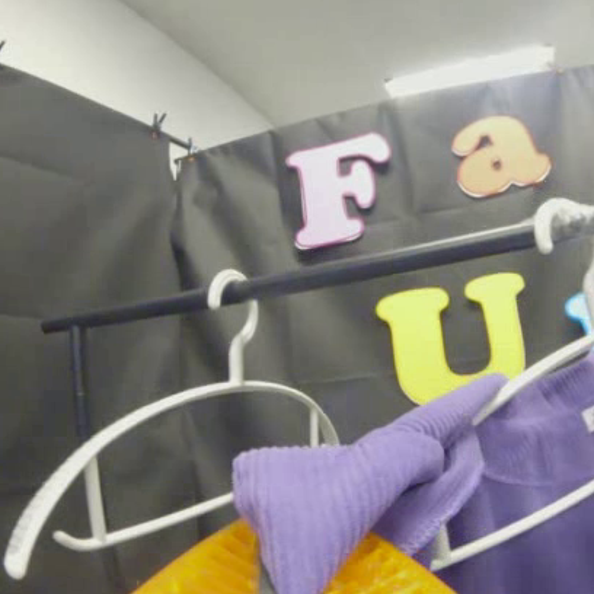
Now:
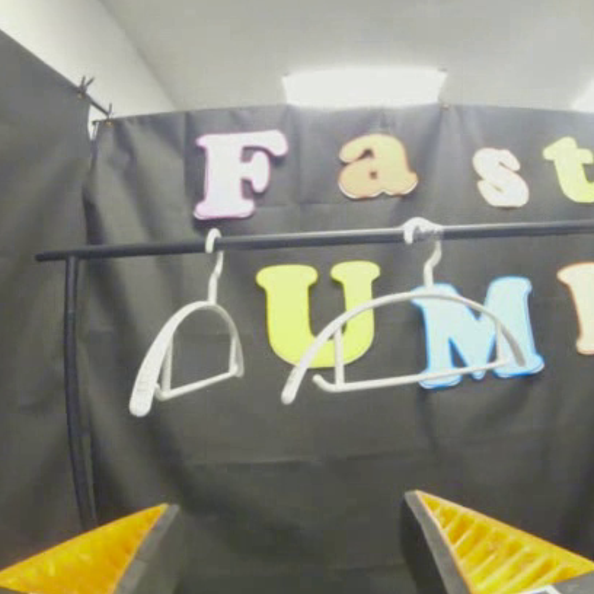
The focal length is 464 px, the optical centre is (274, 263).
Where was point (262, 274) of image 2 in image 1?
[383, 304]
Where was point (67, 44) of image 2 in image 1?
[131, 82]
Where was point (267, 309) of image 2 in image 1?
[392, 346]
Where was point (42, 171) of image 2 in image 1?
[119, 220]
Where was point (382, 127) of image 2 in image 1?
[494, 108]
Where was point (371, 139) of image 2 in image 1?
[486, 123]
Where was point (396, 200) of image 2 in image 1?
[530, 191]
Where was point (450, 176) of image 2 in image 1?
[587, 152]
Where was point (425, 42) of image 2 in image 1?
[518, 22]
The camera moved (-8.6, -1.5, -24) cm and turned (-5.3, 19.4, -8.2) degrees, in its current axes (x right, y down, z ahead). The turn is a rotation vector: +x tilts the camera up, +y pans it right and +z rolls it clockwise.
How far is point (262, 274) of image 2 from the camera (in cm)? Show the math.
In image 1: (383, 304)
Lens distortion: too large to triangulate
Depth by eye ≈ 127.0 cm
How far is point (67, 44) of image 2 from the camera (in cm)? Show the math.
In image 1: (131, 82)
Lens distortion: too large to triangulate
Depth by eye ≈ 174.4 cm
